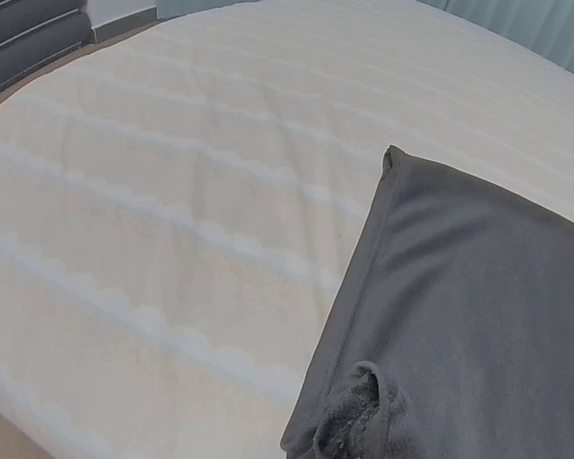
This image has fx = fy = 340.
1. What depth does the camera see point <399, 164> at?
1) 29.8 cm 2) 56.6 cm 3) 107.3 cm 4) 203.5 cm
1)
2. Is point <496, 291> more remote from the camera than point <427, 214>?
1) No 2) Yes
1)
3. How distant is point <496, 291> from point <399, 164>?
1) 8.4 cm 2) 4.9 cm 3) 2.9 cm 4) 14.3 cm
4)
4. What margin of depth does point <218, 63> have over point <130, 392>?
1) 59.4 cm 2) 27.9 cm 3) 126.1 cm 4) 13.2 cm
2)
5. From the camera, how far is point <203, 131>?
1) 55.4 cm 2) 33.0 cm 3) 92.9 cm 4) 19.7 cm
2)
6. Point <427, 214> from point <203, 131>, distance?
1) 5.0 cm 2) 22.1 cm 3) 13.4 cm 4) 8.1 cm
2)
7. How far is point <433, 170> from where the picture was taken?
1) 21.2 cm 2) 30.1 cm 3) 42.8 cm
2)
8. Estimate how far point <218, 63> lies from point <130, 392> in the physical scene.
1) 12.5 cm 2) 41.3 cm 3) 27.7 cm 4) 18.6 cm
2)
